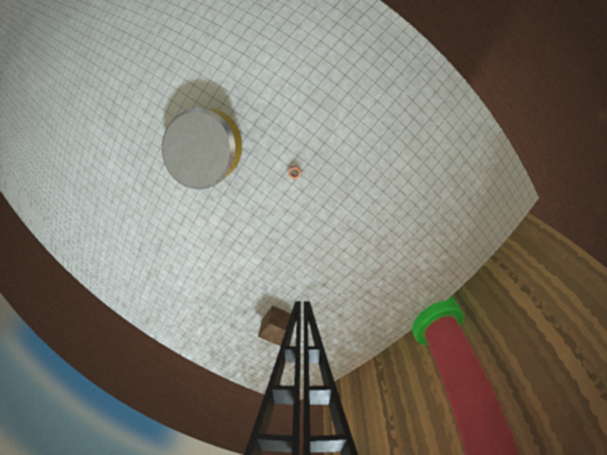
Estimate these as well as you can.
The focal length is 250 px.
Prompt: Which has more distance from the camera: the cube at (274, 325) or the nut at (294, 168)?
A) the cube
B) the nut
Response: A) the cube

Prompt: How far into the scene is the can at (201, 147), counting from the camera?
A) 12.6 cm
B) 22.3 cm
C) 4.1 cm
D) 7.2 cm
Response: B) 22.3 cm

